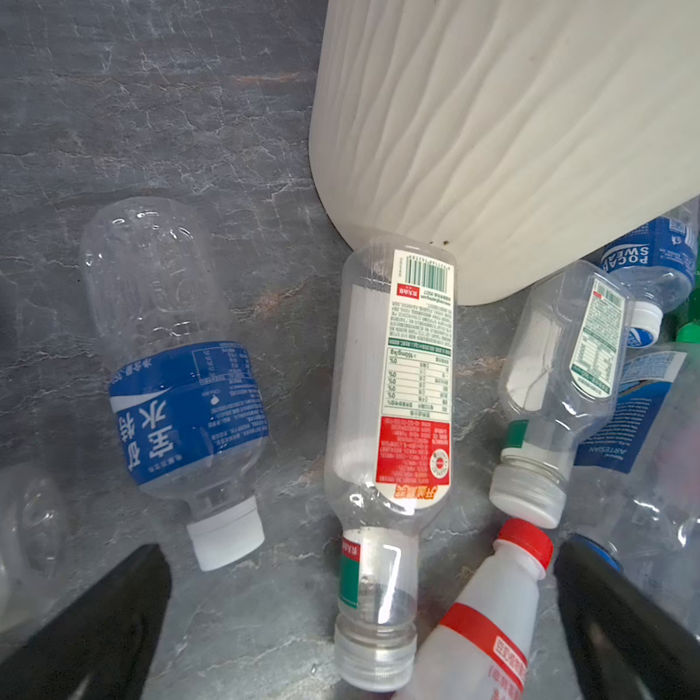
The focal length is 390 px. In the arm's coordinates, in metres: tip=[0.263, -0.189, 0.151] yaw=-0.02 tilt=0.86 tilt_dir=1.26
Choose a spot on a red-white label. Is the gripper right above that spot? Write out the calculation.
Red-white label: pixel (413, 450)
Where the gripper would land: (270, 530)
Offset right in the picture: about 0.058 m
Offset up in the picture: about 0.035 m
Picture right, in the arm's axes = (cos(yaw), sin(yaw)) = (cos(-0.02), sin(-0.02)) = (1.000, -0.020)
Picture up, in the arm's axes = (-sin(yaw), cos(yaw)) = (0.020, 1.000)
Move = offset right * picture right + offset up * picture up = 0.058 * (1.000, -0.020) + 0.035 * (0.020, 1.000) = (0.059, 0.034) m
Target = tip + move = (0.263, -0.189) + (0.059, 0.034) = (0.322, -0.155) m
Length of the move = sqrt(0.059^2 + 0.034^2) = 0.068 m
Lined up (within 0.02 m)? 0.068 >= 0.02, so no
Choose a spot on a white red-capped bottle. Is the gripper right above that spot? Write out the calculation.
White red-capped bottle: pixel (472, 662)
Where the gripper would land: (270, 530)
Offset right in the picture: about 0.098 m
Offset up in the picture: about -0.057 m
Picture right, in the arm's axes = (cos(yaw), sin(yaw)) = (cos(-0.02), sin(-0.02)) = (1.000, -0.020)
Picture up, in the arm's axes = (-sin(yaw), cos(yaw)) = (0.020, 1.000)
Move = offset right * picture right + offset up * picture up = 0.098 * (1.000, -0.020) + (-0.057) * (0.020, 1.000) = (0.097, -0.059) m
Target = tip + move = (0.263, -0.189) + (0.097, -0.059) = (0.360, -0.248) m
Length of the move = sqrt(0.097^2 + (-0.059)^2) = 0.114 m
Lined up (within 0.02 m)? 0.114 >= 0.02, so no
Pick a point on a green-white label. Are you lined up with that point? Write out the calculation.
Green-white label: pixel (600, 333)
Where the gripper would land: (270, 530)
Offset right in the picture: about 0.193 m
Offset up in the picture: about 0.107 m
Picture right, in the arm's axes = (cos(yaw), sin(yaw)) = (cos(-0.02), sin(-0.02)) = (1.000, -0.020)
Picture up, in the arm's axes = (-sin(yaw), cos(yaw)) = (0.020, 1.000)
Move = offset right * picture right + offset up * picture up = 0.193 * (1.000, -0.020) + 0.107 * (0.020, 1.000) = (0.195, 0.103) m
Target = tip + move = (0.263, -0.189) + (0.195, 0.103) = (0.458, -0.086) m
Length of the move = sqrt(0.195^2 + 0.103^2) = 0.221 m
Lined up (within 0.02 m)? 0.221 >= 0.02, so no
